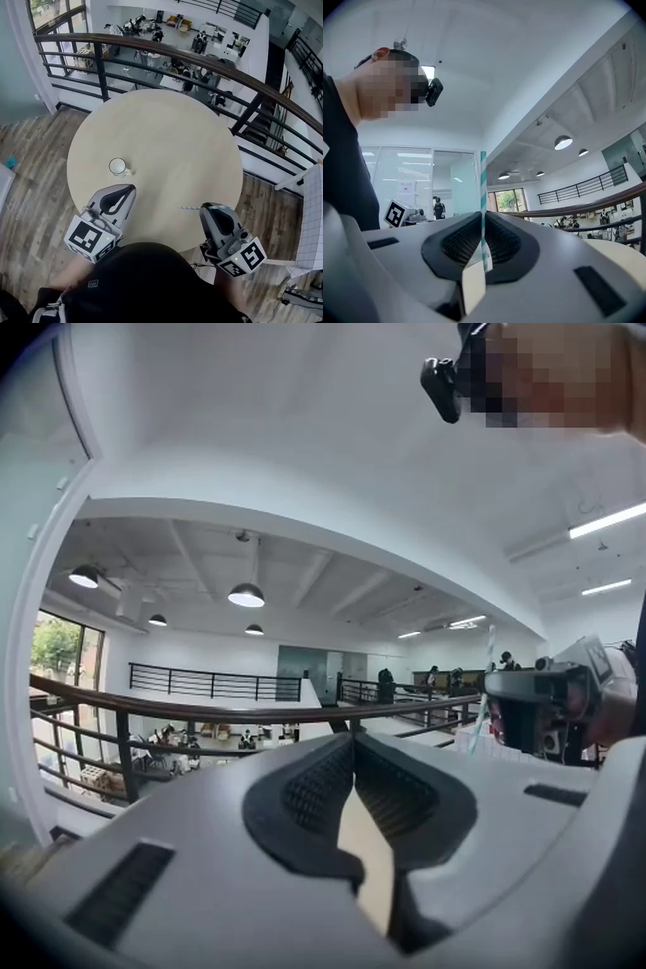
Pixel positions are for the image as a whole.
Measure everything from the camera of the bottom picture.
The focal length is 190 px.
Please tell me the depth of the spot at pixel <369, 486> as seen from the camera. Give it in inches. 55.3
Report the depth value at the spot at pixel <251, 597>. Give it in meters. 2.542
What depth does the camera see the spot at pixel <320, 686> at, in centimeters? 738.7
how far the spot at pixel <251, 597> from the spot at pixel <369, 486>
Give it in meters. 1.950
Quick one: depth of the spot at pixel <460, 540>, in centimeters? 185.7
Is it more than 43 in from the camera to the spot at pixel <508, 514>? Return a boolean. true
